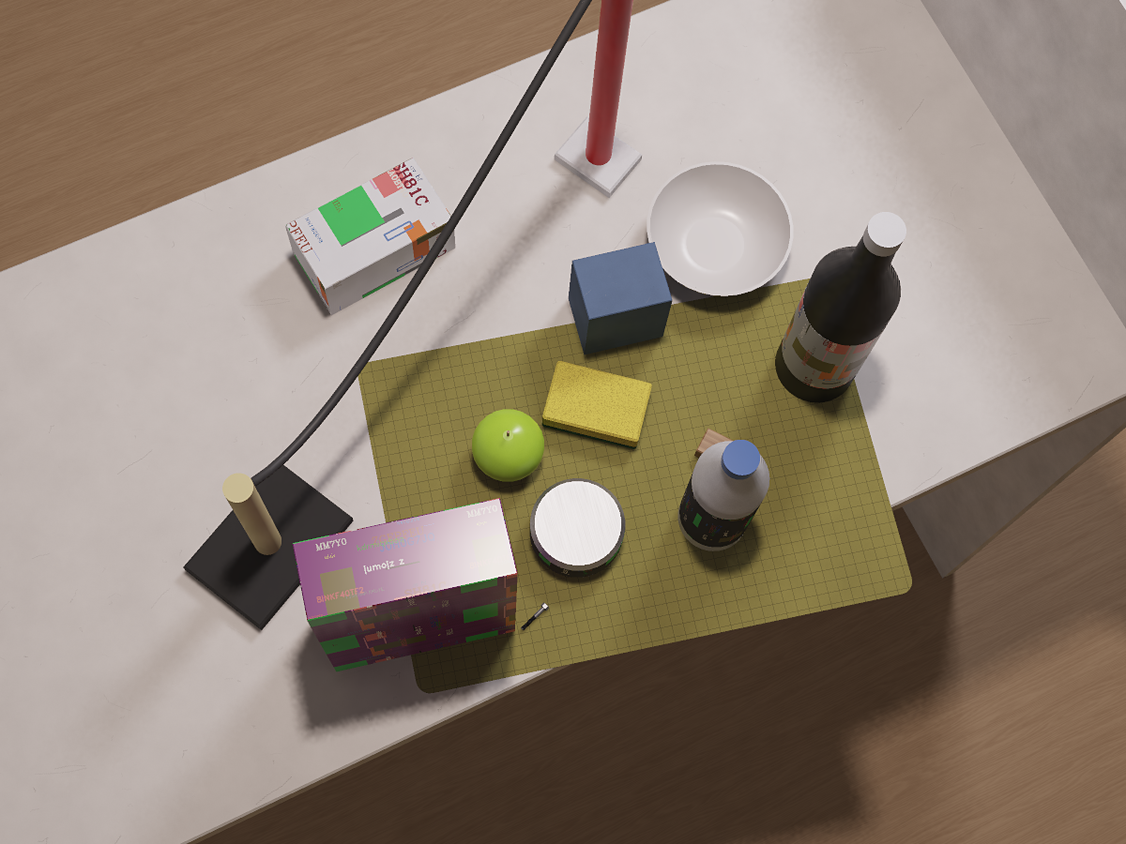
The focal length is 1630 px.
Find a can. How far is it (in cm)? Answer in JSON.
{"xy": [577, 527], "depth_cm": 144.4}
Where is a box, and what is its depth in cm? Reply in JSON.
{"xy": [409, 584], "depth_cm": 122.4}
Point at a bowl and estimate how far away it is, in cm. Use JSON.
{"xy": [720, 228], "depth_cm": 157.5}
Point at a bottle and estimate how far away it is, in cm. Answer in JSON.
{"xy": [722, 494], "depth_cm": 134.0}
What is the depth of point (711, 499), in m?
1.350
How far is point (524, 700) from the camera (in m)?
2.240
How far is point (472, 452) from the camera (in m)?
1.470
